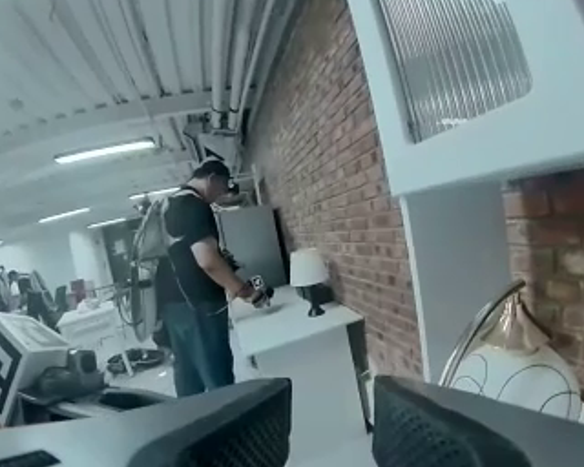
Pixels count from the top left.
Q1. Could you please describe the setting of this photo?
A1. It is an indoor workspace with a brick wall, white furniture and long ceiling lights.

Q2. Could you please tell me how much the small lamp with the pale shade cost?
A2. I'm sorry, but the photo can't tell me what the lamp cost.

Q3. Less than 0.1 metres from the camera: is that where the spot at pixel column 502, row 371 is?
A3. Nope

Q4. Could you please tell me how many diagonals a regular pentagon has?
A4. A regular pentagon has five diagonals.

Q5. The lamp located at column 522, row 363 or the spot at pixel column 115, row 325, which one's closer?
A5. The lamp located at column 522, row 363

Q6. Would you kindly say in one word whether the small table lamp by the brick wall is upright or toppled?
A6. Upright

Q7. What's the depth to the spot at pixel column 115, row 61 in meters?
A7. 2.01 metres

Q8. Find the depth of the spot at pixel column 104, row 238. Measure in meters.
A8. 3.72 metres

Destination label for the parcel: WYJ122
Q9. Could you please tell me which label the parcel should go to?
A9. Label WYJ122

